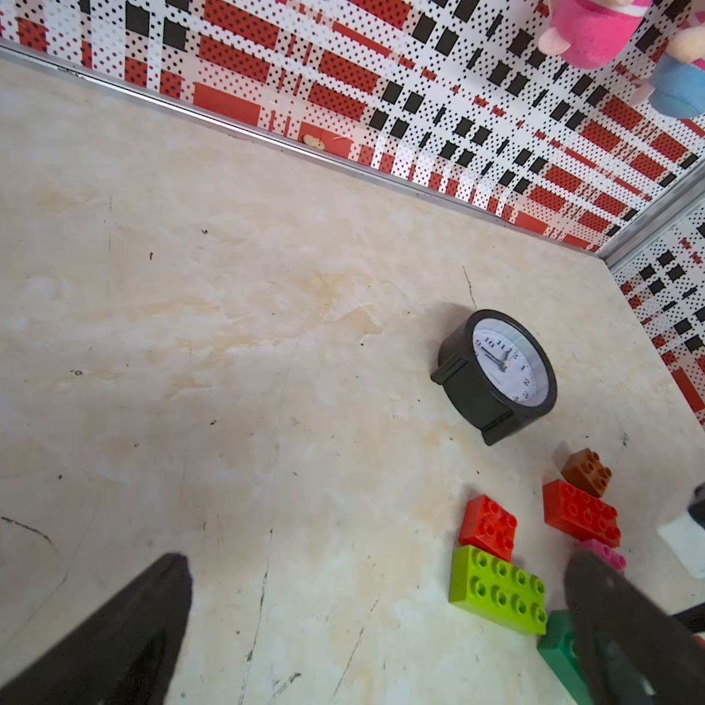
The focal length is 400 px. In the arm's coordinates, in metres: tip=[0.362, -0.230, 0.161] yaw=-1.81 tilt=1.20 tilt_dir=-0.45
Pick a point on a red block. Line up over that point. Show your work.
Red block: pixel (489, 527)
Going straight down, the gripper lands at: (239, 634)
Gap right in the image ~ 0.155 m
Gap up in the image ~ 0.062 m
Image right, in the arm's axes = (cos(yaw), sin(yaw)) = (cos(-1.81), sin(-1.81)) = (-0.237, -0.972)
Image up, in the arm's axes = (-sin(yaw), cos(yaw)) = (0.972, -0.237)
Move = gap right * image right + gap up * image up = 0.155 * (-0.237, -0.972) + 0.062 * (0.972, -0.237) = (0.024, -0.165) m
Goal = tip + move = (0.362, -0.230) + (0.024, -0.165) = (0.386, -0.395) m
Length of the move = sqrt(0.024**2 + (-0.165)**2) = 0.167 m
Lined up already (within 0.02 m)? 0.167 >= 0.02, so no
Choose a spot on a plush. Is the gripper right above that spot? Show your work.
Plush: pixel (590, 30)
Going straight down, the gripper lands at: (239, 634)
Gap right in the image ~ 0.165 m
Gap up in the image ~ 0.388 m
Image right, in the arm's axes = (cos(yaw), sin(yaw)) = (cos(-1.81), sin(-1.81)) = (-0.237, -0.972)
Image up, in the arm's axes = (-sin(yaw), cos(yaw)) = (0.972, -0.237)
Move = gap right * image right + gap up * image up = 0.165 * (-0.237, -0.972) + 0.388 * (0.972, -0.237) = (0.338, -0.252) m
Goal = tip + move = (0.362, -0.230) + (0.338, -0.252) = (0.700, -0.482) m
Length of the move = sqrt(0.338**2 + (-0.252)**2) = 0.422 m
Lined up (within 0.02 m)? 0.422 >= 0.02, so no
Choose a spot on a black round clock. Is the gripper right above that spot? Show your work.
Black round clock: pixel (493, 373)
Going straight down, the gripper lands at: (239, 634)
Gap right in the image ~ 0.179 m
Gap up in the image ~ 0.186 m
Image right, in the arm's axes = (cos(yaw), sin(yaw)) = (cos(-1.81), sin(-1.81)) = (-0.237, -0.972)
Image up, in the arm's axes = (-sin(yaw), cos(yaw)) = (0.972, -0.237)
Move = gap right * image right + gap up * image up = 0.179 * (-0.237, -0.972) + 0.186 * (0.972, -0.237) = (0.138, -0.218) m
Goal = tip + move = (0.362, -0.230) + (0.138, -0.218) = (0.500, -0.448) m
Length of the move = sqrt(0.138**2 + (-0.218)**2) = 0.258 m
Lined up (within 0.02 m)? 0.258 >= 0.02, so no
